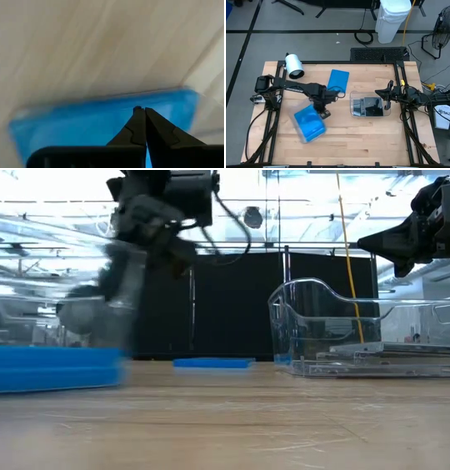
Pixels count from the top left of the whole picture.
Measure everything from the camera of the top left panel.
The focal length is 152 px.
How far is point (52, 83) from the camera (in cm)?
15.1
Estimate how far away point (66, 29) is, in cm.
13.2
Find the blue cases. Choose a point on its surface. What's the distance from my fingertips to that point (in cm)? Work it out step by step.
Where the fingertips would meet: pixel (143, 112), depth ≈ 11.0 cm
Blue cases: pixel (118, 105), depth ≈ 17.9 cm
Ahead = object depth - fingertip depth = 17.9 - 11.0 = 6.9 cm
Right of the fingertips ≈ -2.3 cm
Down from the fingertips ≈ 0.4 cm
Total distance = sqrt(ahead^2 + right^2 + down^2) = sqrt(6.9^2 + (-2.3)^2 + 0.4^2) = 7.3 cm
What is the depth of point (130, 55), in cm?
16.2
